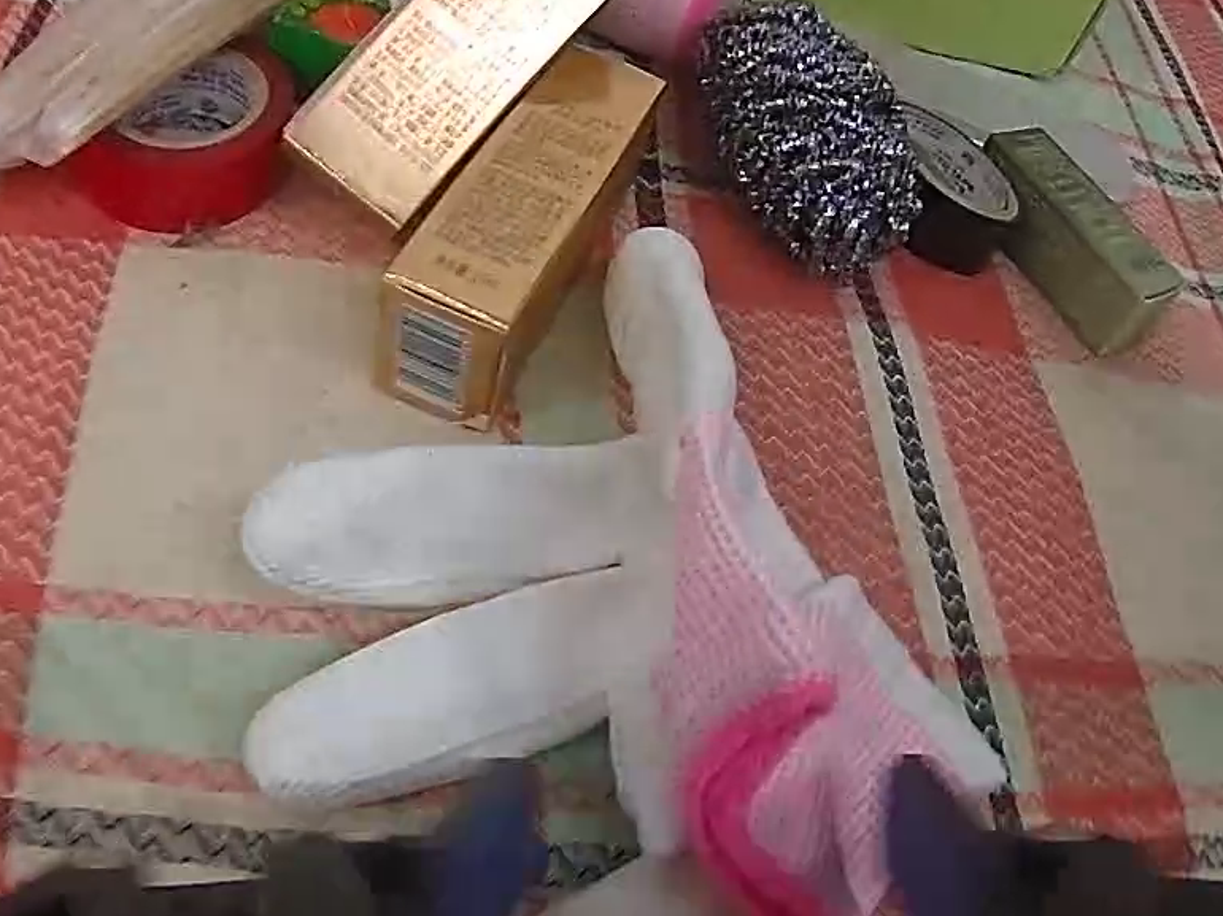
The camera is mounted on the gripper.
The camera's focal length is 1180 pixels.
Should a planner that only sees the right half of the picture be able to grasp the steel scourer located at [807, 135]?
Yes.
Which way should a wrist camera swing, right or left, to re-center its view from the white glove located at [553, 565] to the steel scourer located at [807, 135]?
Right.
